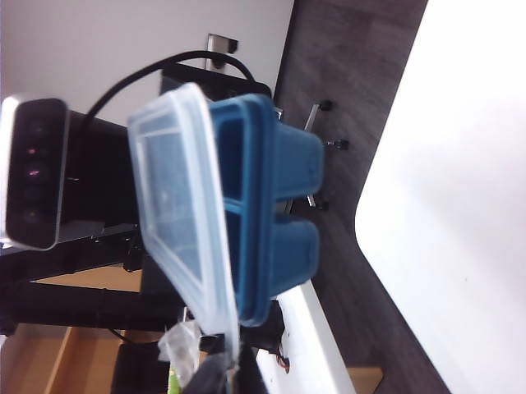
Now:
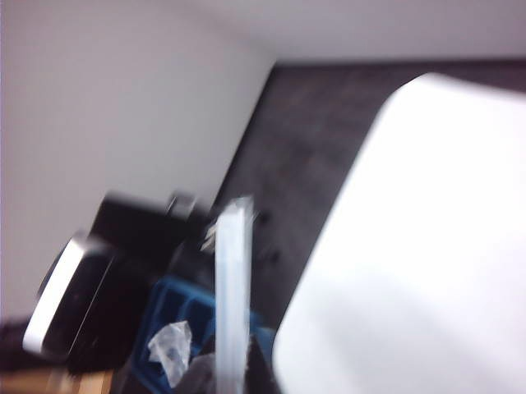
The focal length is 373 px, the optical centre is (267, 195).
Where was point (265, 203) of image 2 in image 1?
[325, 90]
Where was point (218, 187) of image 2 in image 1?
[273, 86]
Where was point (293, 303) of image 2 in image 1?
[369, 177]
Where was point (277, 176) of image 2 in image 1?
[335, 58]
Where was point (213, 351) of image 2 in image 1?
on the gripper
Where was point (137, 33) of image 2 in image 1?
out of view
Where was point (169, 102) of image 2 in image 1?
out of view
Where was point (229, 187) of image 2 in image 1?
[285, 83]
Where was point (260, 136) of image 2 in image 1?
[310, 16]
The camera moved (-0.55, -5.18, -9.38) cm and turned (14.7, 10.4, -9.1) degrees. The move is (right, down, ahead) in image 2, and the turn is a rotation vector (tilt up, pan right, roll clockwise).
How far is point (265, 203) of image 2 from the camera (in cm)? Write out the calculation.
Match in image 1: (325, 90)
Lens distortion: small
Corrected for the turn = (325, 90) rotated by (-14.7, -10.4, 9.1) degrees = (264, 194)
Shift in y = 194 - 203 = -9 px, too small to triangulate
Estimated depth: about 237.2 cm
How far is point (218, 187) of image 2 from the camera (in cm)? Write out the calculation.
Match in image 1: (273, 86)
Lens distortion: small
Corrected for the turn = (273, 86) rotated by (-14.7, -10.4, 9.1) degrees = (215, 181)
Shift in y = 181 - 187 = -6 px, too small to triangulate
Estimated depth: about 315.2 cm
